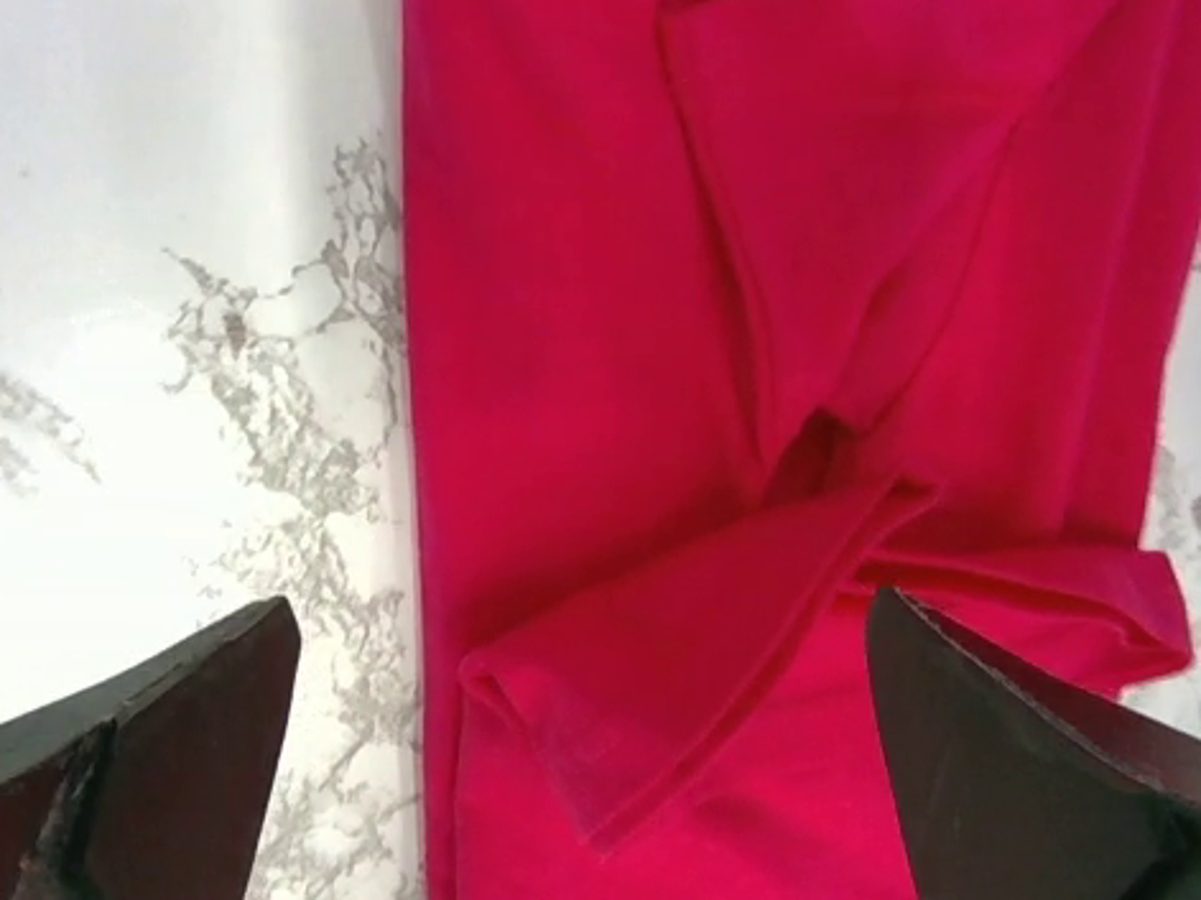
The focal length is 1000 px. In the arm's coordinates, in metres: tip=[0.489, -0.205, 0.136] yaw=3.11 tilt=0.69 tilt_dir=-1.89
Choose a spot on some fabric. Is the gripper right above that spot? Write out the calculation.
Fabric: pixel (809, 174)
Where the gripper would land: (481, 466)
Gap right in the picture ≈ 0.080 m
Gap up in the picture ≈ 0.072 m
Picture right, in the arm's axes = (cos(yaw), sin(yaw)) = (cos(3.11), sin(3.11)) = (-1.000, 0.032)
Picture up, in the arm's axes = (-sin(yaw), cos(yaw)) = (-0.032, -1.000)
Move = gap right × picture right + gap up × picture up = 0.080 × (-1.000, 0.032) + 0.072 × (-0.032, -1.000) = (-0.082, -0.069) m
New position = tip + move = (0.489, -0.205) + (-0.082, -0.069) = (0.407, -0.274) m
Length of the move = √((-0.082)² + (-0.069)²) = 0.107 m
Lined up (within 0.02 m)? 0.107 ≥ 0.02, so no
